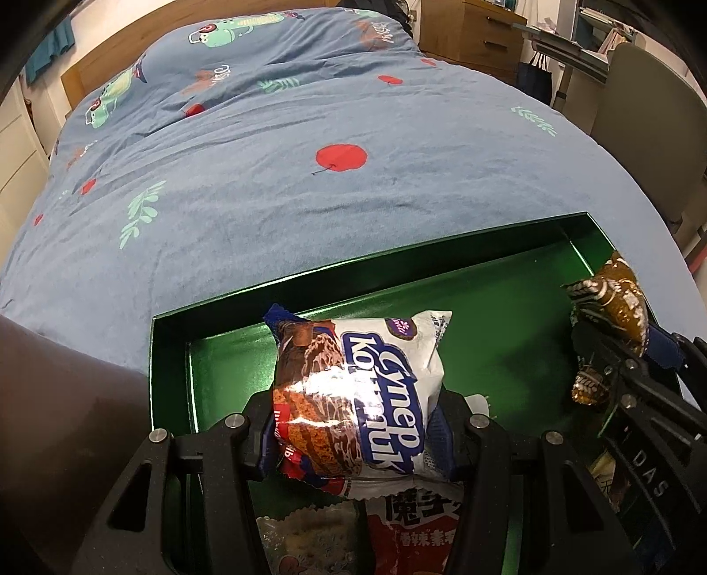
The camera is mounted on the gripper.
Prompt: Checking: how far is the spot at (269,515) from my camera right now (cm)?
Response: about 9.1 cm

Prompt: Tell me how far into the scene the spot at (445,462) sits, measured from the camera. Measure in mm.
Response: about 63 mm

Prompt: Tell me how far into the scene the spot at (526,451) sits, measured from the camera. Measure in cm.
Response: about 6.0 cm

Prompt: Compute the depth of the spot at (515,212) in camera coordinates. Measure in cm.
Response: about 17.1 cm

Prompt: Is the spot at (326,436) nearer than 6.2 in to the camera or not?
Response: yes

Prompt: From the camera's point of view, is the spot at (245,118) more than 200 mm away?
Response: yes

